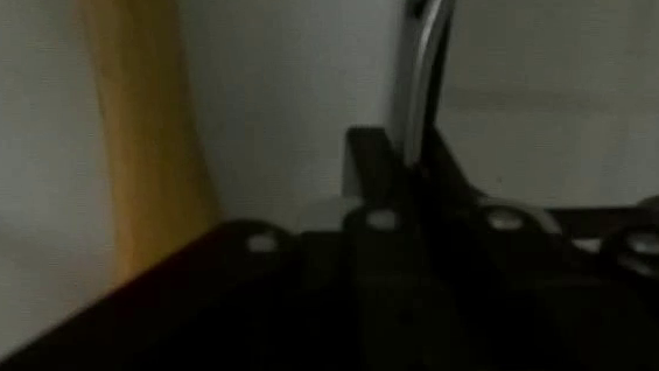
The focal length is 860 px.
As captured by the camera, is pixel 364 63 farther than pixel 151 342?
Yes

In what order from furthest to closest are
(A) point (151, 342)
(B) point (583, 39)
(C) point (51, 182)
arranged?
(B) point (583, 39) → (C) point (51, 182) → (A) point (151, 342)

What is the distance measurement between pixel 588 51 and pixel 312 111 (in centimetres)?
8.5

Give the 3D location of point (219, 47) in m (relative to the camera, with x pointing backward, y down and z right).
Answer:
(-0.174, -0.029, -0.023)

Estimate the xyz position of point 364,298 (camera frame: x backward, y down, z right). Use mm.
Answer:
(-104, 13, 4)

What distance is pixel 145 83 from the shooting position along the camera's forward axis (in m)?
0.158

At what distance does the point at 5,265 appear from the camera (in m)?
0.176

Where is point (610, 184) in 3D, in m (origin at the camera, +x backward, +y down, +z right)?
(-0.248, -0.001, 0.077)

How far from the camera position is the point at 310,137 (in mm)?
187

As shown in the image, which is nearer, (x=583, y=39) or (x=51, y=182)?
(x=51, y=182)

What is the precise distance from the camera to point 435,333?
9.9 centimetres

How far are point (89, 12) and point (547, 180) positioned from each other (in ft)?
0.454

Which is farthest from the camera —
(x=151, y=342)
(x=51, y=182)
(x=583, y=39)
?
(x=583, y=39)

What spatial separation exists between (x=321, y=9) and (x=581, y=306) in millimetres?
93

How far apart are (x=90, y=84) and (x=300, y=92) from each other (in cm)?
4.5

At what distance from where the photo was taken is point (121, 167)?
6.41 inches

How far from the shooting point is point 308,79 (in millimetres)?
183

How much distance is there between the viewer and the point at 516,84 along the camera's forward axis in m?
0.226

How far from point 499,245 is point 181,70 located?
2.76 inches

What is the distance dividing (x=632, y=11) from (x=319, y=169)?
9.9 centimetres

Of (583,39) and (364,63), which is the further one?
(583,39)

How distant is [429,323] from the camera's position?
0.101m

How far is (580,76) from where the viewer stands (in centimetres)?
23.2
